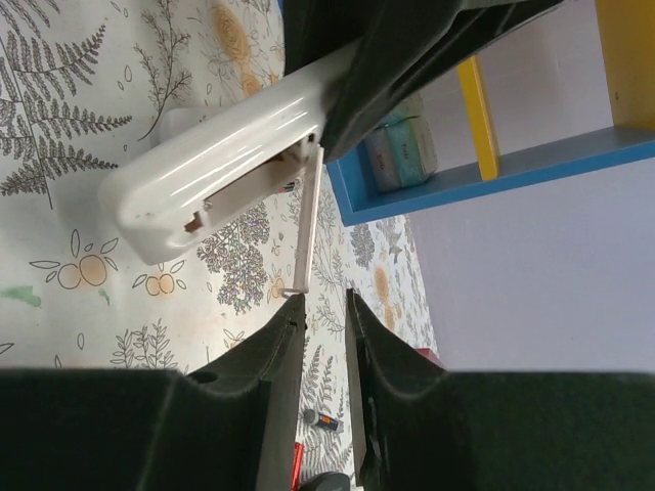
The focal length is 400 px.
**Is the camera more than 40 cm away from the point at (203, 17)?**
no

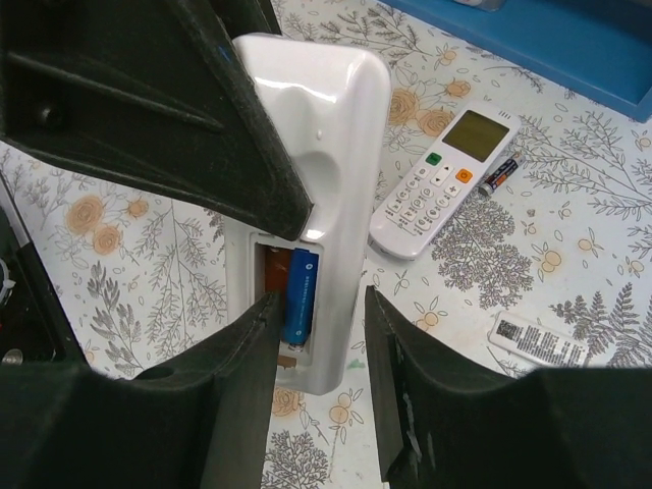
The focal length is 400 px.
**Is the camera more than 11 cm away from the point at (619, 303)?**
yes

